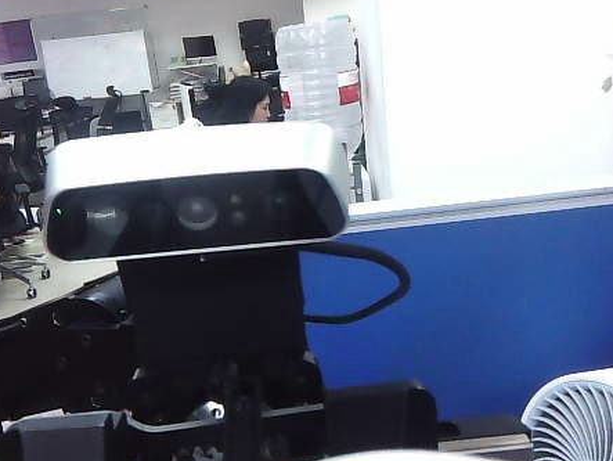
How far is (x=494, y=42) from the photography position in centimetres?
173.6

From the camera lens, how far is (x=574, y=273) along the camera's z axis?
0.675 metres

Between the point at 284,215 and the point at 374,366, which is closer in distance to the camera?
the point at 284,215

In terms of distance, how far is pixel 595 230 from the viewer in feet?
2.182

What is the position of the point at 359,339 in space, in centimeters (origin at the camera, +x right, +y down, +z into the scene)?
(5.7, 11.8, 68.2)

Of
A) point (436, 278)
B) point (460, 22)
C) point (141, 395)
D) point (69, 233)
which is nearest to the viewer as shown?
point (69, 233)

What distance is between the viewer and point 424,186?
1.829 m

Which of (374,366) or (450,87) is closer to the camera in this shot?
(374,366)

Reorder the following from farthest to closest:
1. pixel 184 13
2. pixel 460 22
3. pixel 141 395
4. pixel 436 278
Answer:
pixel 184 13 → pixel 460 22 → pixel 436 278 → pixel 141 395

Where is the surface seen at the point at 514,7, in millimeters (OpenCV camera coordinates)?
(558, -599, 1716)

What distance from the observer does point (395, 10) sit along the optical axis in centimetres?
172.0

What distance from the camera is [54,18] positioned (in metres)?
5.568

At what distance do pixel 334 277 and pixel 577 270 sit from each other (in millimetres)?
257

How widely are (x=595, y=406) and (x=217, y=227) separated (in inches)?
19.99

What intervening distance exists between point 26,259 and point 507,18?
314.6cm

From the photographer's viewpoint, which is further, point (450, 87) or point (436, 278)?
point (450, 87)

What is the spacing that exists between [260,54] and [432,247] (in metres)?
5.028

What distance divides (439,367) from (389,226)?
0.169m

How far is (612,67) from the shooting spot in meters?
1.761

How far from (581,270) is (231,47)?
212.30 inches

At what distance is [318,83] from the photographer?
1910 mm

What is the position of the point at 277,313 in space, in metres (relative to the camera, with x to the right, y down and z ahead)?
(-0.008, 0.024, 0.183)

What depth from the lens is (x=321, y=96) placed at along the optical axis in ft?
6.287
